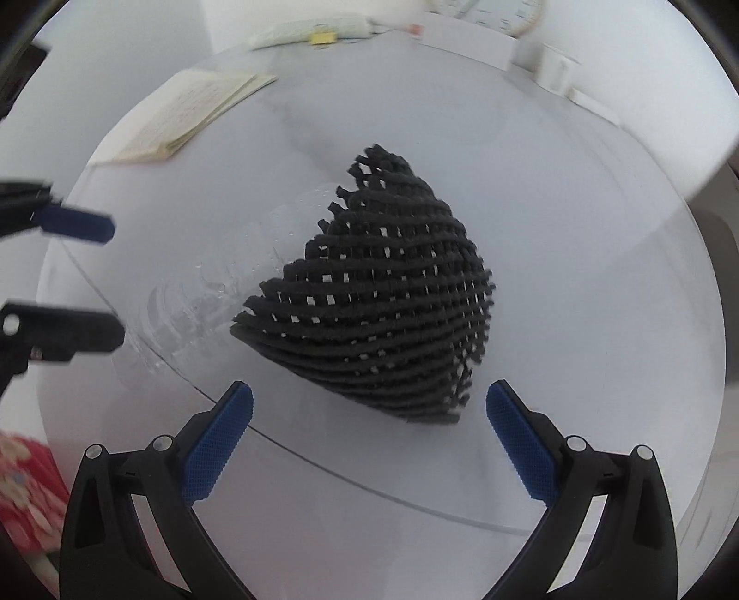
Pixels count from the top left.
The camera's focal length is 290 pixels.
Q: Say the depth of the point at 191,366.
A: ~167 mm
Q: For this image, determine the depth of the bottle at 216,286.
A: ~189 mm
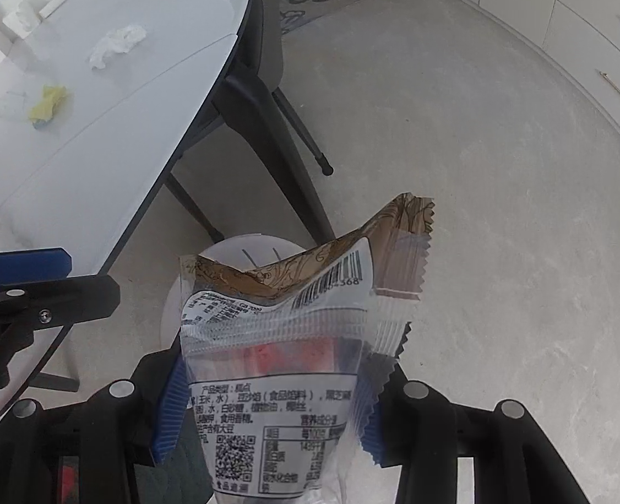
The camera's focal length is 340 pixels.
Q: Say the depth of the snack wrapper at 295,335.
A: ~75 mm
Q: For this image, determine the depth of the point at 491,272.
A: ~862 mm
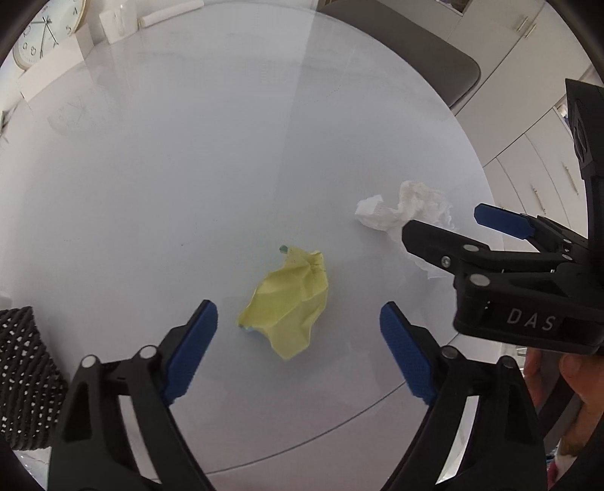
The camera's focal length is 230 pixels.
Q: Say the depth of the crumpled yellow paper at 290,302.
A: ~118 mm
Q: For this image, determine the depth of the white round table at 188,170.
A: ~153 mm
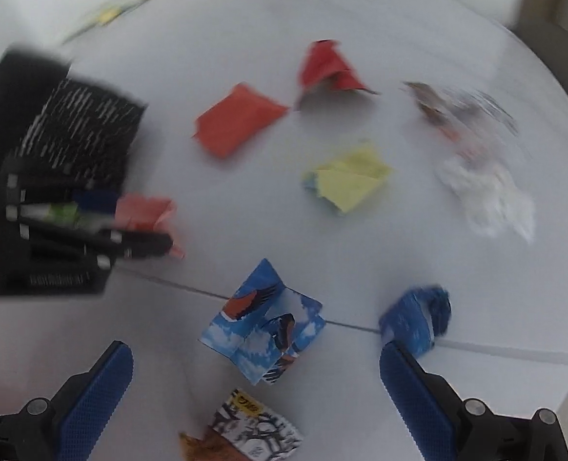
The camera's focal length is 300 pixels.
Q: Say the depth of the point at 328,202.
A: ~210 mm
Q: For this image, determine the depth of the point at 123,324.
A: ~179 mm
